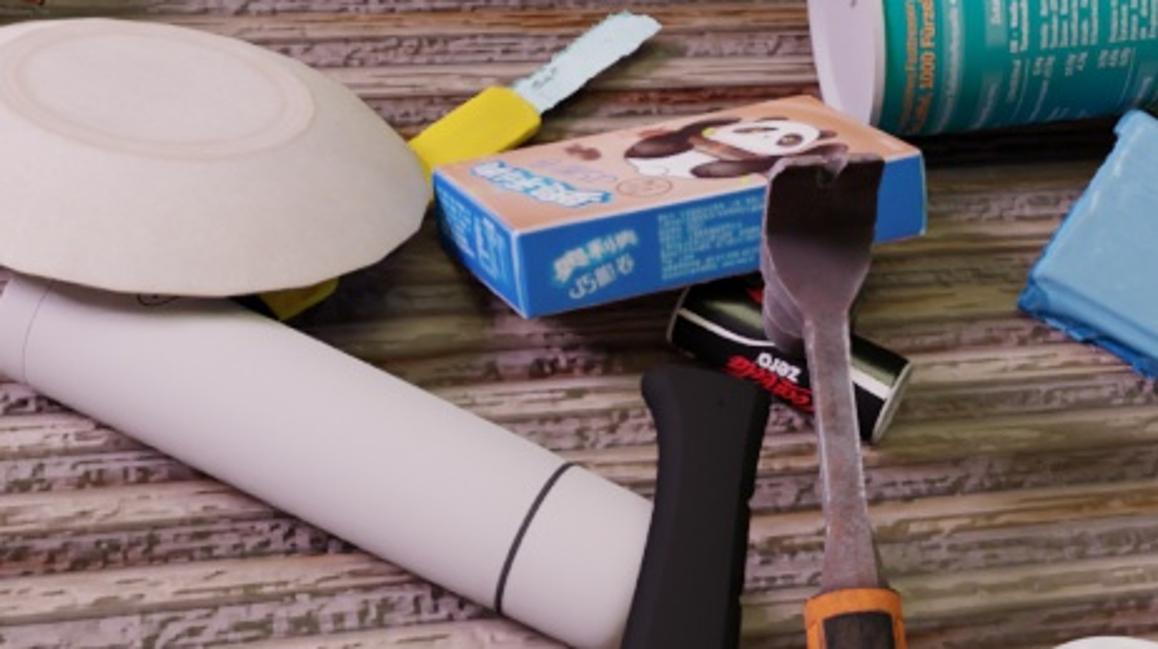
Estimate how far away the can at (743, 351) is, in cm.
79.0
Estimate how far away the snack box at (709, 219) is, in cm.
80.1
